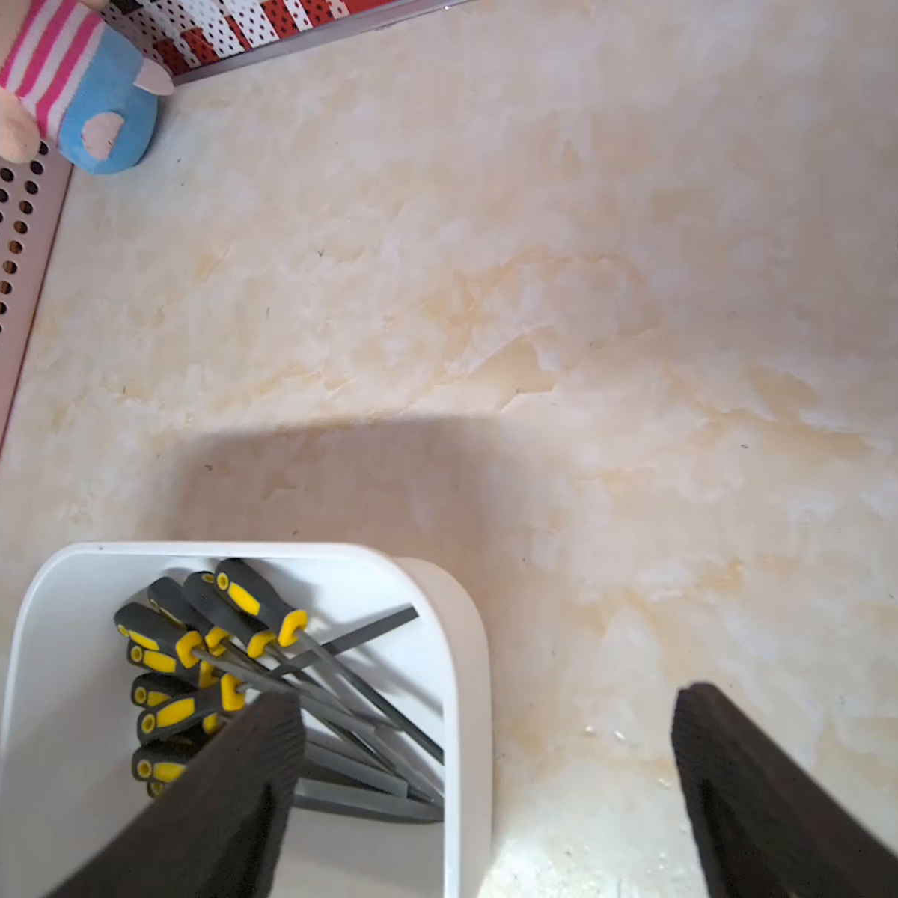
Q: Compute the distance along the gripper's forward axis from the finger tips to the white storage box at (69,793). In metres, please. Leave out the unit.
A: 0.085
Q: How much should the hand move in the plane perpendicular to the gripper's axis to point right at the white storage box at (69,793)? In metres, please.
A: left: 0.205 / down: 0.168
